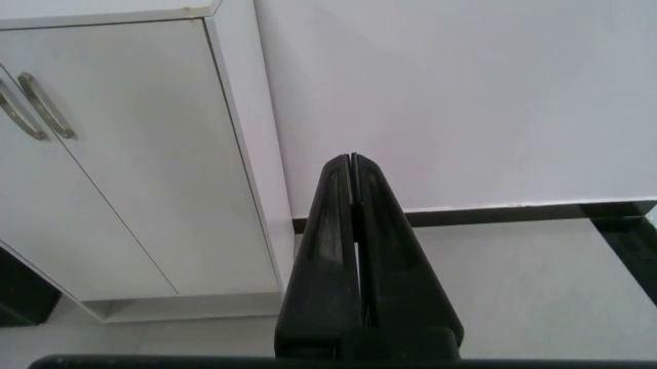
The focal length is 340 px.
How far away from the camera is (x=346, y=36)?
694 millimetres

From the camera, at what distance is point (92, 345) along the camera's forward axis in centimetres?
85.9
